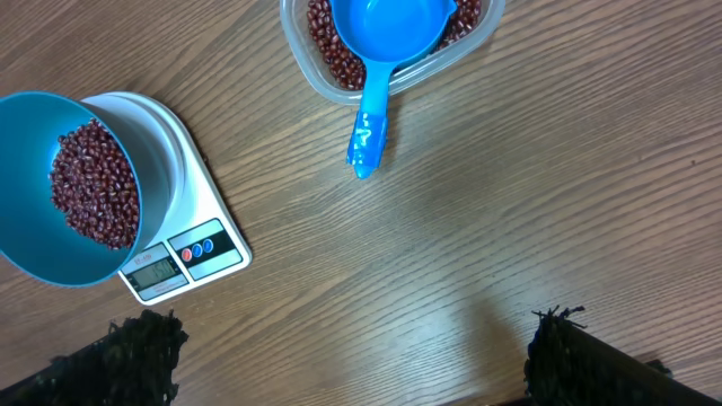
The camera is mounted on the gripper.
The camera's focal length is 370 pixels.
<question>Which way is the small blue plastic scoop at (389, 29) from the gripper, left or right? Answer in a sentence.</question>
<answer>The small blue plastic scoop at (389, 29) is positioned to the gripper's right.</answer>
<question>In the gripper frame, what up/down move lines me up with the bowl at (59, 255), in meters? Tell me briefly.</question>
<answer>It's 0.120 m down.</answer>
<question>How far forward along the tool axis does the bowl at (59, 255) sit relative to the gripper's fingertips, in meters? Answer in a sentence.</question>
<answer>Along the tool axis, the bowl at (59, 255) sits beyond the tool tip by 0.220 m.</answer>
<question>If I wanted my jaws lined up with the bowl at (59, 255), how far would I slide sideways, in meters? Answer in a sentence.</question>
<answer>To be in line with the bowl at (59, 255), the fingertips should slide 0.287 m left.</answer>
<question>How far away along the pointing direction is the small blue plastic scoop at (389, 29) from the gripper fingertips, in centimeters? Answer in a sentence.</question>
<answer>Depth-wise, along the approach, the small blue plastic scoop at (389, 29) lies in front of the fingers by 25.6 cm.</answer>
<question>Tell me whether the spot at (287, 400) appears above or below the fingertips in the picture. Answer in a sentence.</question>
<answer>The spot at (287, 400) appears below the fingertips in the picture.</answer>
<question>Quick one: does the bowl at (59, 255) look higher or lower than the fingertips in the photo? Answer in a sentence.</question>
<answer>The bowl at (59, 255) is higher in the photo.</answer>
